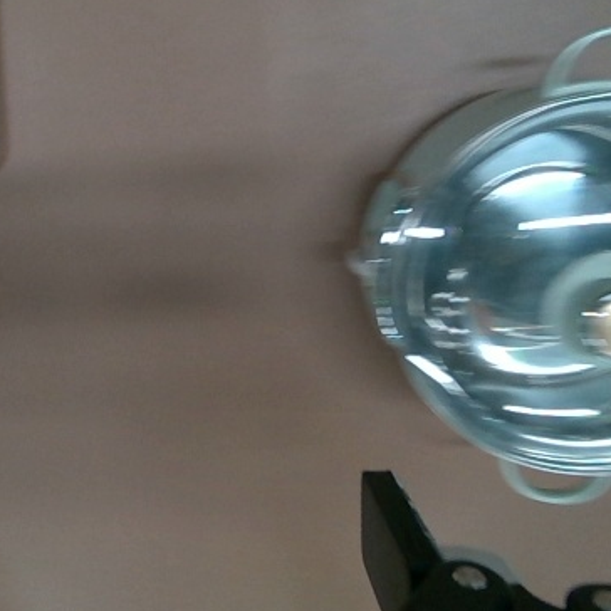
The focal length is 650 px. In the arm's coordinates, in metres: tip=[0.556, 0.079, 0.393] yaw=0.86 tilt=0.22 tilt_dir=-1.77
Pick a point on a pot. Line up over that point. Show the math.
Pot: pixel (579, 329)
Where the gripper would land: (286, 215)
Offset right in the picture ≈ 0.174 m
Offset up in the picture ≈ -0.030 m
Picture right, in the arm's axes = (cos(yaw), sin(yaw)) = (cos(0.86), sin(0.86)) = (0.652, 0.758)
Picture up, in the arm's axes = (-sin(yaw), cos(yaw)) = (-0.758, 0.652)
Move = offset right × picture right + offset up × picture up = 0.174 × (0.652, 0.758) + (-0.030) × (-0.758, 0.652) = (0.136, 0.112) m
Goal = tip + move = (0.556, 0.079) + (0.136, 0.112) = (0.692, 0.191) m
Length of the move = √(0.136² + 0.112²) = 0.176 m
Lined up before moving (within 0.02 m)? 0.176 ≥ 0.02, so no
